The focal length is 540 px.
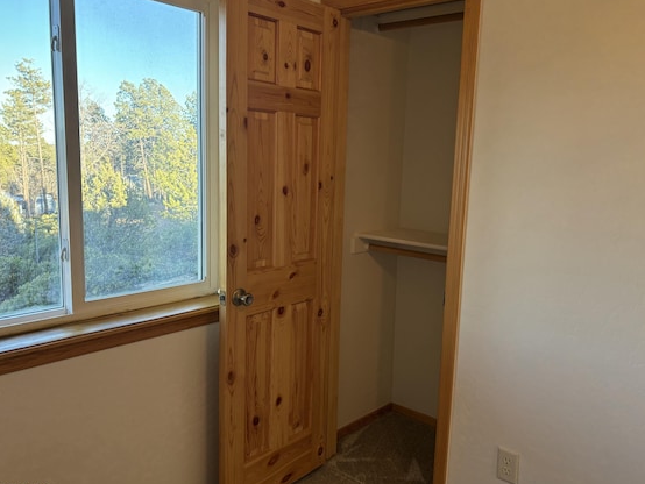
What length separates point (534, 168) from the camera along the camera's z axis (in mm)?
1797

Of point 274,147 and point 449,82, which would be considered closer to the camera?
point 274,147

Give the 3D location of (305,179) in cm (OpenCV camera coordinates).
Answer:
(-7, -26, 223)

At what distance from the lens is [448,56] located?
8.98 feet

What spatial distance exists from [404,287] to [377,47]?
130 cm

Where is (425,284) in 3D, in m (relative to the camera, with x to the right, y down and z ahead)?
(0.57, 0.23, 2.95)

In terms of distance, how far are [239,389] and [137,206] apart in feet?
2.59

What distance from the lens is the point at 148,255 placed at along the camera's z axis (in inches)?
79.4

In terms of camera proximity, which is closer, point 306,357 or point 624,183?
point 624,183

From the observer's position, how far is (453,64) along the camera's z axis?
2.72 m

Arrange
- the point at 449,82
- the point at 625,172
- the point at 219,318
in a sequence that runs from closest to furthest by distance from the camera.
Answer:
the point at 625,172 → the point at 219,318 → the point at 449,82

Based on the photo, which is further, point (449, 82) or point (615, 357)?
point (449, 82)

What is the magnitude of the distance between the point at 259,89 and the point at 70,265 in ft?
2.95

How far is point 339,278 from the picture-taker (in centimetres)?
251

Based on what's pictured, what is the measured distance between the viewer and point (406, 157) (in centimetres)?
295

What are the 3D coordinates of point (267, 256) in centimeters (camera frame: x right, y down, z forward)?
(-22, 6, 211)

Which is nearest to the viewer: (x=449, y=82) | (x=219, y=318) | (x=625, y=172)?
(x=625, y=172)

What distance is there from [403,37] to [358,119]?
0.58 metres

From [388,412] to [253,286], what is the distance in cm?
151

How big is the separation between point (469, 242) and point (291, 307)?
2.58 ft

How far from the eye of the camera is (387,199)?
2.90 m

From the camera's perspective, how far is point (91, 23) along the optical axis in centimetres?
177

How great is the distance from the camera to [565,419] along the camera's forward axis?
1821 millimetres
